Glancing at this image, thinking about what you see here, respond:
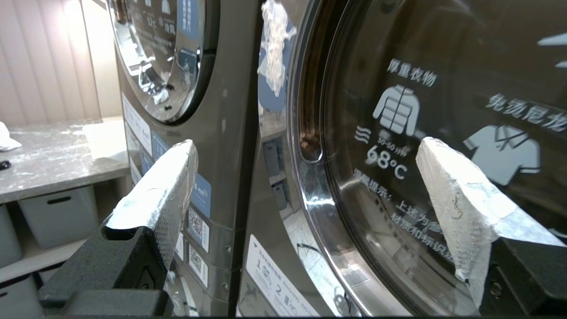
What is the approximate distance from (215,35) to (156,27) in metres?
0.201

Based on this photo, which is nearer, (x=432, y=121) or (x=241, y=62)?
(x=432, y=121)

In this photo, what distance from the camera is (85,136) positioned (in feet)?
4.327

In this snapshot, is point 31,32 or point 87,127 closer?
point 31,32

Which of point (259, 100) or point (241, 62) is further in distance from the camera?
point (241, 62)

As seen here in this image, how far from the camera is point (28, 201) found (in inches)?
44.15

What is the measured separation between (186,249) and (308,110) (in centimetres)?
66.2

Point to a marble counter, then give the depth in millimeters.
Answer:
[49,158], 1157 millimeters

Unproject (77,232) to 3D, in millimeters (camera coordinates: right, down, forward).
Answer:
(-913, 324, 1309)

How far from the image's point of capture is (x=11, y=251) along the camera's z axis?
1166 mm

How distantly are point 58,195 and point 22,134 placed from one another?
1.125ft

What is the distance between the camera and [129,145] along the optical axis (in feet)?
3.291

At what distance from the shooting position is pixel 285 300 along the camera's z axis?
0.450 metres

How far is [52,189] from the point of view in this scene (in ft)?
3.458

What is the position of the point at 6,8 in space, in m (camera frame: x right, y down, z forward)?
(-1.036, -0.565, 1.110)

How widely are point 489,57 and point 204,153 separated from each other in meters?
0.482

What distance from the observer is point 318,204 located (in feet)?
0.986

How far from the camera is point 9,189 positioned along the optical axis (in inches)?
38.94
